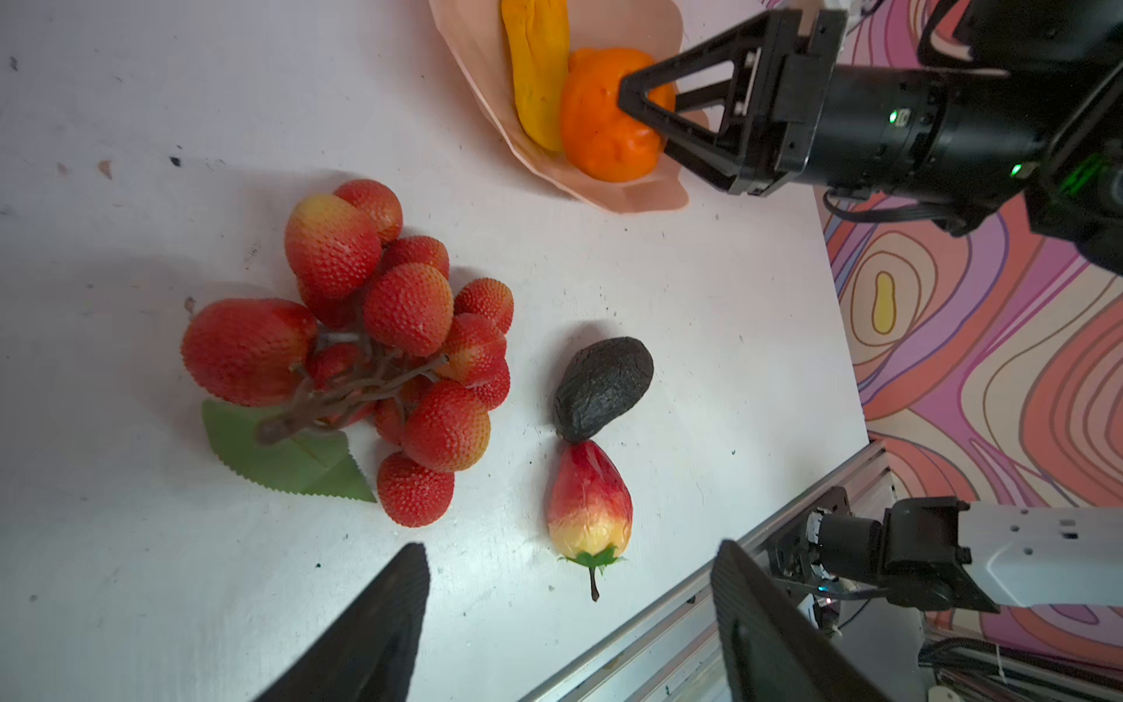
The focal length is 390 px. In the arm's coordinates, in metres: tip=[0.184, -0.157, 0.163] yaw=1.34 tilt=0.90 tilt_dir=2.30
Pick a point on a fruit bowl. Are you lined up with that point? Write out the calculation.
Fruit bowl: pixel (641, 25)
Spot straight below the gripper: (409, 507)
Gap right in the picture ≈ 0.166 m
Gap up in the picture ≈ 0.372 m
Picture right, in the arm's axes = (cos(yaw), sin(yaw)) = (cos(1.34), sin(1.34)) = (0.229, 0.973)
Picture up, in the arm's axes = (-sin(yaw), cos(yaw)) = (-0.973, 0.229)
Move = gap right × picture right + gap up × picture up = 0.166 × (0.229, 0.973) + 0.372 × (-0.973, 0.229) = (-0.324, 0.247) m
Target = tip + move = (0.184, -0.157) + (-0.324, 0.247) = (-0.140, 0.090) m
Length of the move = √((-0.324)² + 0.247²) = 0.407 m
Lined up (within 0.02 m)? 0.407 ≥ 0.02, so no
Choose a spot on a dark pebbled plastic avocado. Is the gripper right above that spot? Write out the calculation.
Dark pebbled plastic avocado: pixel (610, 371)
Spot straight below the gripper: (409, 507)
Gap right in the picture ≈ 0.125 m
Gap up in the picture ≈ 0.074 m
Picture right, in the arm's axes = (cos(yaw), sin(yaw)) = (cos(1.34), sin(1.34)) = (0.229, 0.973)
Picture up, in the arm's axes = (-sin(yaw), cos(yaw)) = (-0.973, 0.229)
Move = gap right × picture right + gap up × picture up = 0.125 × (0.229, 0.973) + 0.074 × (-0.973, 0.229) = (-0.043, 0.139) m
Target = tip + move = (0.184, -0.157) + (-0.043, 0.139) = (0.141, -0.018) m
Length of the move = √((-0.043)² + 0.139²) = 0.145 m
Lined up (within 0.02 m)? 0.145 ≥ 0.02, so no
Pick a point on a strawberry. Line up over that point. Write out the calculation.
Strawberry: pixel (247, 340)
Spot straight below the gripper: (409, 507)
Gap right in the picture ≈ -0.070 m
Gap up in the picture ≈ 0.061 m
Picture right, in the arm's axes = (cos(yaw), sin(yaw)) = (cos(1.34), sin(1.34)) = (0.229, 0.973)
Picture up, in the arm's axes = (-sin(yaw), cos(yaw)) = (-0.973, 0.229)
Move = gap right × picture right + gap up × picture up = -0.070 × (0.229, 0.973) + 0.061 × (-0.973, 0.229) = (-0.075, -0.054) m
Target = tip + move = (0.184, -0.157) + (-0.075, -0.054) = (0.109, -0.211) m
Length of the move = √((-0.075)² + (-0.054)²) = 0.092 m
Lined up to begin with (within 0.02 m)? 0.092 ≥ 0.02, so no
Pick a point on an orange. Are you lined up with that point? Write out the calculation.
Orange: pixel (614, 147)
Spot straight below the gripper: (409, 507)
Gap right in the picture ≈ 0.114 m
Gap up in the picture ≈ 0.221 m
Picture right, in the arm's axes = (cos(yaw), sin(yaw)) = (cos(1.34), sin(1.34)) = (0.229, 0.973)
Picture up, in the arm's axes = (-sin(yaw), cos(yaw)) = (-0.973, 0.229)
Move = gap right × picture right + gap up × picture up = 0.114 × (0.229, 0.973) + 0.221 × (-0.973, 0.229) = (-0.189, 0.162) m
Target = tip + move = (0.184, -0.157) + (-0.189, 0.162) = (-0.005, 0.005) m
Length of the move = √((-0.189)² + 0.162²) = 0.249 m
Lined up (within 0.02 m)? 0.249 ≥ 0.02, so no
